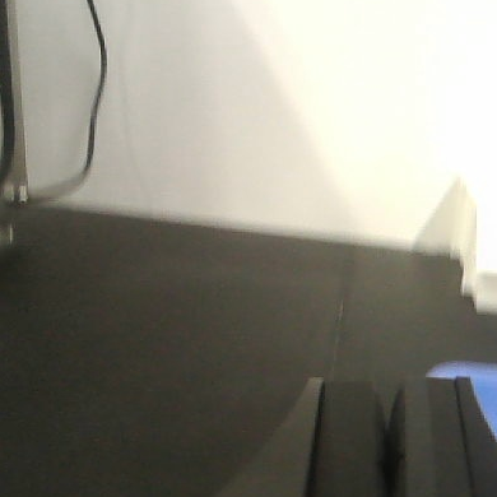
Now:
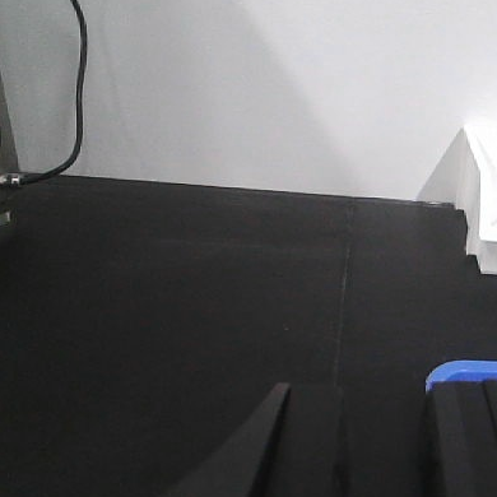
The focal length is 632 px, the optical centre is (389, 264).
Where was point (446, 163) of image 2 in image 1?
[443, 211]
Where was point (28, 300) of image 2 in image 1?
[22, 302]
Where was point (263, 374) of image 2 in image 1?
[257, 378]
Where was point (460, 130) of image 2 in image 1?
[457, 179]
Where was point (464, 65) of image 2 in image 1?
[463, 118]
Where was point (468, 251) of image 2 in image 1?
[463, 293]
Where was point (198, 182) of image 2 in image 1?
[198, 218]
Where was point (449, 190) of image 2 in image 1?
[444, 238]
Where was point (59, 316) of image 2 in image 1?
[52, 318]
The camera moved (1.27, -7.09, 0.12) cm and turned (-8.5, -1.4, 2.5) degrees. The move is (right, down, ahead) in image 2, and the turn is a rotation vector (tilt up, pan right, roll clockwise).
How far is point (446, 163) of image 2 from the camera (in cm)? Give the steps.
Match in image 1: (443, 211)
Lens distortion: small
Without the rotation = (443, 211) rotated by (8.5, 1.4, -2.5) degrees = (456, 112)
Parallax in y = 112 - 163 = -51 px
Pixels from centre = 112 - 264 = -152 px
Depth = (focal length × move down - pixels from centre × move ahead) / parallax = (632 × (-7.09) - (-152) × 0.12) / (-51) = (-4480.88 - (-18.24)) / (-51) = -4462.64 / (-51) = 87.5 cm
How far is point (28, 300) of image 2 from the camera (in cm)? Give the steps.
Match in image 1: (22, 302)
Lens distortion: small
Without the rotation = (22, 302) rotated by (8.5, 1.4, -2.5) degrees = (42, 224)
Parallax in y = 224 - 300 = -76 px
Pixels from centre = 224 - 264 = -40 px
Depth = (focal length × move down - pixels from centre × move ahead) / parallax = (632 × (-7.09) - (-40) × 0.12) / (-76) = (-4480.88 - (-4.8)) / (-76) = -4476.08 / (-76) = 58.9 cm
